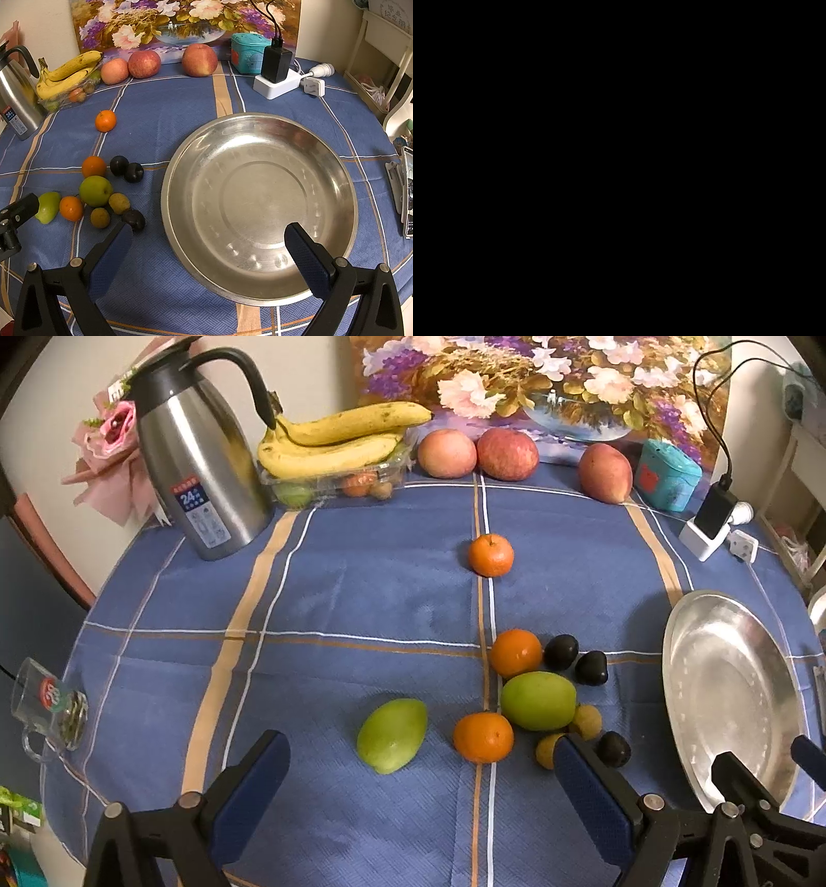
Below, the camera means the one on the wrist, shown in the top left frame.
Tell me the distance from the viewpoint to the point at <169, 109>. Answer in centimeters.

28.8 cm

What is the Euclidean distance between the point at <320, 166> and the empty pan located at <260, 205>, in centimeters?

10.7 cm

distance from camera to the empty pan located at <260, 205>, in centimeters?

20.1 cm

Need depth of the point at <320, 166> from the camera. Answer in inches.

8.4 in

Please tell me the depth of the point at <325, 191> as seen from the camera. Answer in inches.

7.9 in

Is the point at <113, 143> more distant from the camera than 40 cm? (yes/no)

no

